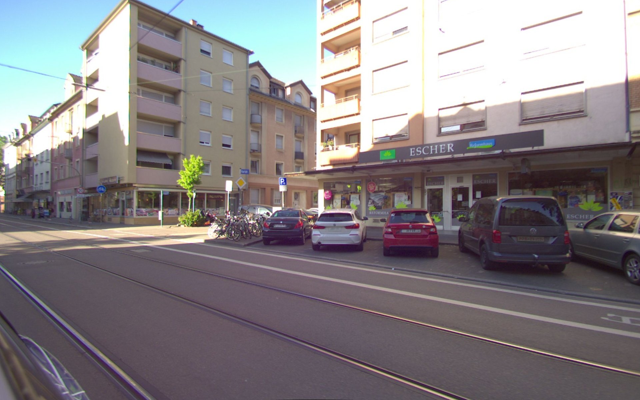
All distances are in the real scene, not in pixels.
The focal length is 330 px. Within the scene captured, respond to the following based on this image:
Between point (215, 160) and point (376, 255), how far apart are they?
25.1 metres

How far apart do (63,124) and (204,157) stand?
82.2 feet

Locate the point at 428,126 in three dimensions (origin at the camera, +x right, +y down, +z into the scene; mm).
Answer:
(5635, -3723, 17391)

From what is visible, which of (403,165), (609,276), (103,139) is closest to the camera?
(609,276)

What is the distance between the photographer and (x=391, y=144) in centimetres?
1842

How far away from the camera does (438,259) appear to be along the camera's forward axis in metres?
9.79

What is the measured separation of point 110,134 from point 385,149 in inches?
950

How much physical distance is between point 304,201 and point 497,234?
3571 centimetres

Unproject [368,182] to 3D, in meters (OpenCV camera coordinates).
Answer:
(2.83, -0.97, 19.62)

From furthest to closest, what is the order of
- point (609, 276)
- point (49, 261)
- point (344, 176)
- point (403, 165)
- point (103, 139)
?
1. point (103, 139)
2. point (344, 176)
3. point (403, 165)
4. point (49, 261)
5. point (609, 276)

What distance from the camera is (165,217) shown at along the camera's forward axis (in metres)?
29.1

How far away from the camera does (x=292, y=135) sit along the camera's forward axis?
4129cm

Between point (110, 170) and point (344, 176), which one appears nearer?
point (344, 176)

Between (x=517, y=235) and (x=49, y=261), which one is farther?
(x=49, y=261)

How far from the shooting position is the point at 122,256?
10.3 meters

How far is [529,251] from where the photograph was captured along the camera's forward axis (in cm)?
756

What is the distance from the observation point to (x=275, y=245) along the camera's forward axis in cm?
1354

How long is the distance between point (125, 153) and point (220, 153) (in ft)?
27.5

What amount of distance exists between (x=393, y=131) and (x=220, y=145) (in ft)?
64.6

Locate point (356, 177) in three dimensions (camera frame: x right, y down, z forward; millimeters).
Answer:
(2171, -1277, 19878)

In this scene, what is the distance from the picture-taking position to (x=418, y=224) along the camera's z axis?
975cm

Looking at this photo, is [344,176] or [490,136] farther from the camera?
[344,176]

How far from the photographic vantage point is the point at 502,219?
25.5 ft
